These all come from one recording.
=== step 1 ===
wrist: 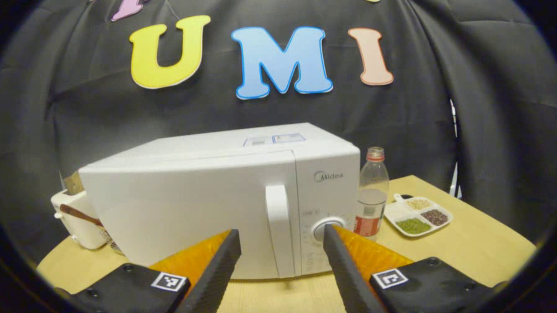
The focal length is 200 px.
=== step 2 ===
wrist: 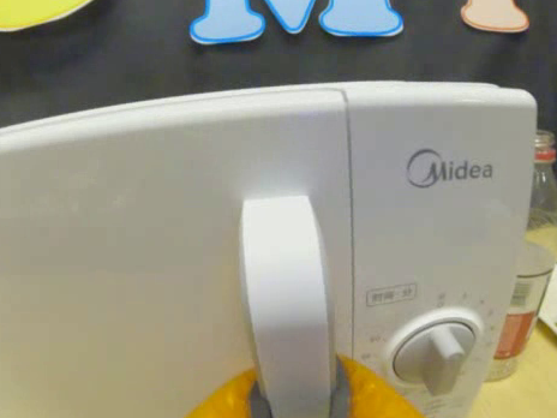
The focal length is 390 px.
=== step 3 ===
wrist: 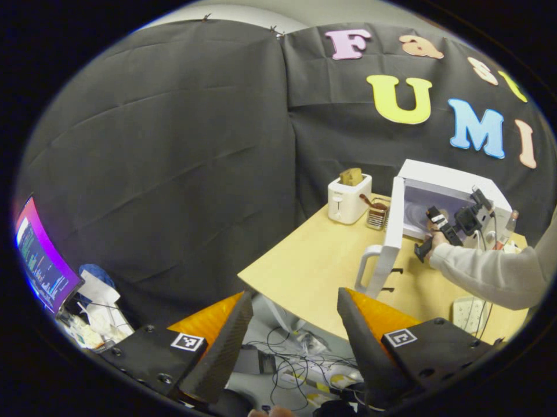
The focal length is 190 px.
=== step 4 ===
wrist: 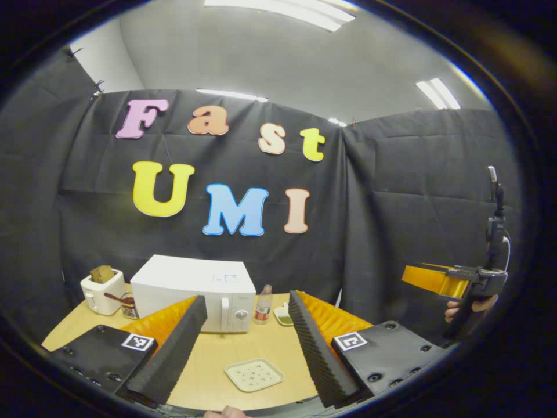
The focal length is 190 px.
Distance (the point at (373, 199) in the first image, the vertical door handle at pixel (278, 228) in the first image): 200 millimeters
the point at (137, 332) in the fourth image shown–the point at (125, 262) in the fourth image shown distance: 1065 millimeters
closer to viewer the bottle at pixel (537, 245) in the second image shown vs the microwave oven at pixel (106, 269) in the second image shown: the microwave oven
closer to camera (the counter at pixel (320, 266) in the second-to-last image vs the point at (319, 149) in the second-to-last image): the counter at pixel (320, 266) in the second-to-last image
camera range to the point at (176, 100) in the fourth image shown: 910 millimeters
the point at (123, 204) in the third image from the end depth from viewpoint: 113 millimeters
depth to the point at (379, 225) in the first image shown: 342 millimeters
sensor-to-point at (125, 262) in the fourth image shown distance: 746 millimeters
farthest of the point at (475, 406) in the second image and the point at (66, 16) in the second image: the point at (66, 16) in the second image
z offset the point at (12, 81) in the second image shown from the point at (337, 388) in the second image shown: 405 millimeters
